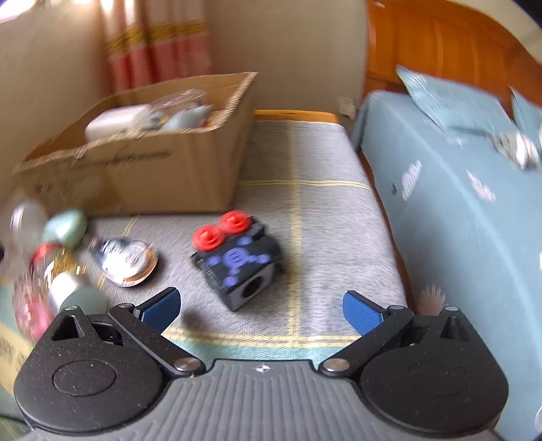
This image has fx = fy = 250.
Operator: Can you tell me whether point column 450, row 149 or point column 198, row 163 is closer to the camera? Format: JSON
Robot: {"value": "point column 198, row 163"}
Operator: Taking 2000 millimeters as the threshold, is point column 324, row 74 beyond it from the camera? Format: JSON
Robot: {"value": false}
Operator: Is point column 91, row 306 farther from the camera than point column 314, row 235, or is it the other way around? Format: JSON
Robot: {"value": "point column 314, row 235"}
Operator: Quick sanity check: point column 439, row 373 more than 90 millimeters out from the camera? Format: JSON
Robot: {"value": false}
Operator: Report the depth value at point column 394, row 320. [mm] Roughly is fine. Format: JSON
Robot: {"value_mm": 78}
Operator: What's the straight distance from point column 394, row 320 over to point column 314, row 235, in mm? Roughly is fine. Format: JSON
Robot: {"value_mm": 118}
